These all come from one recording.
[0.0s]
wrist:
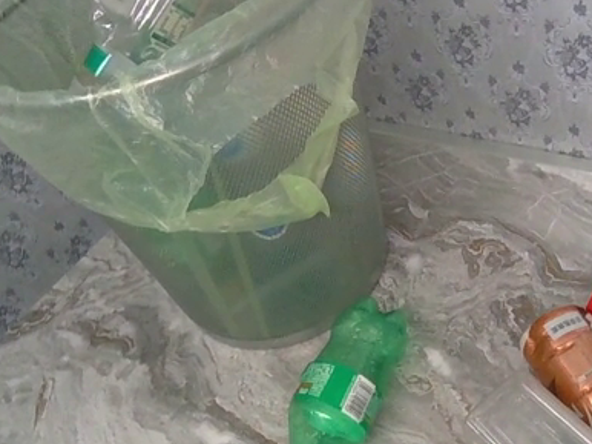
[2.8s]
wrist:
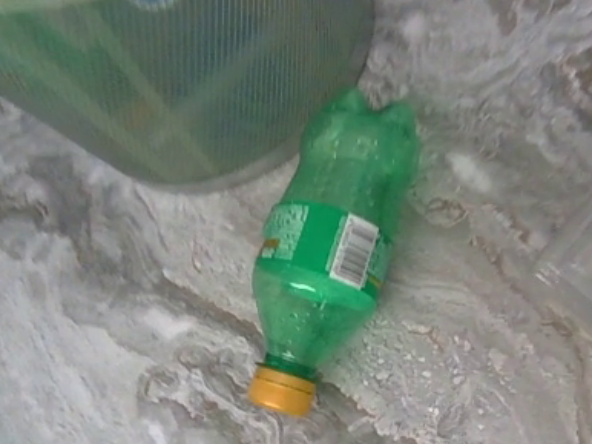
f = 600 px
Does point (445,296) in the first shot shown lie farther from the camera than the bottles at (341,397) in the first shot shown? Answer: Yes
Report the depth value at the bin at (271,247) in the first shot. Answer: 17.2 inches
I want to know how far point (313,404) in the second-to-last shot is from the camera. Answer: 16.3 inches
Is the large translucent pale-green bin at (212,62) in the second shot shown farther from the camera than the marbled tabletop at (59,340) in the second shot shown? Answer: No
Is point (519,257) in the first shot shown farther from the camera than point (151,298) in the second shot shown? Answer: Yes
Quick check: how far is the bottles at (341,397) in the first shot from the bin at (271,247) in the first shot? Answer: 4.7 inches
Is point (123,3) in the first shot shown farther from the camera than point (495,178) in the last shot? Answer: Yes
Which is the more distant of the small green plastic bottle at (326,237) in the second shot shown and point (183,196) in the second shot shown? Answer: Point (183,196) in the second shot shown
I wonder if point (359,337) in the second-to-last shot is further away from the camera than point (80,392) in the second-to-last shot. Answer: No
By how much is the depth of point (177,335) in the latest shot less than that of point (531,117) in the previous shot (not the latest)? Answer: 10.4 inches
